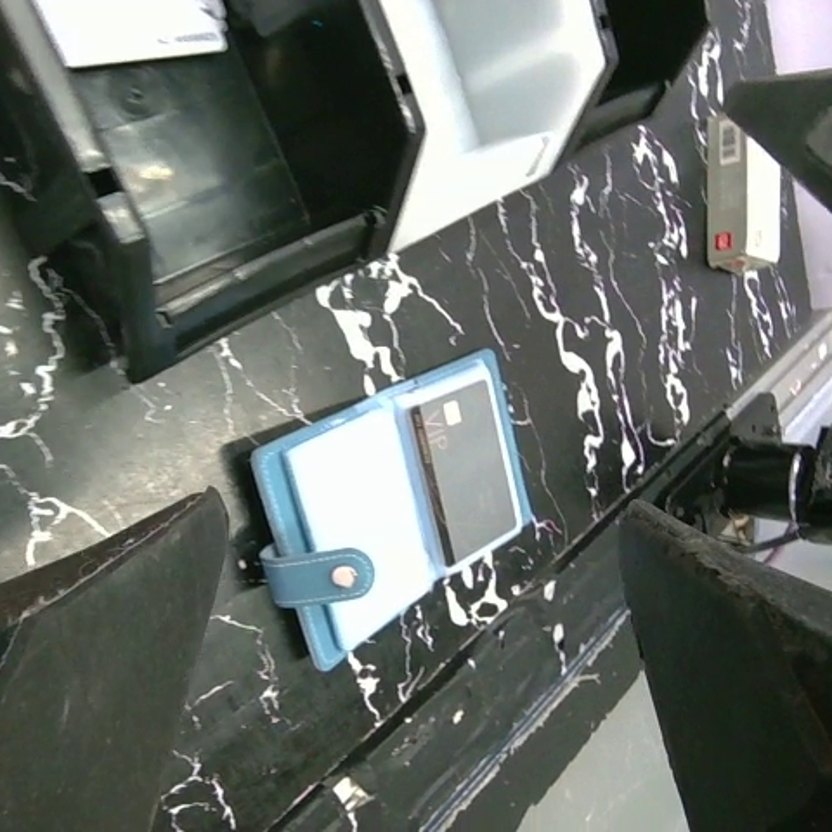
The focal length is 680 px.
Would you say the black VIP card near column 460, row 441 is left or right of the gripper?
right
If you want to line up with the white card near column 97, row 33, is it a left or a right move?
left
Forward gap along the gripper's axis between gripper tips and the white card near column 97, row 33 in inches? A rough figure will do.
7
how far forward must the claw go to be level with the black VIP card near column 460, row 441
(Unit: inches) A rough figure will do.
5
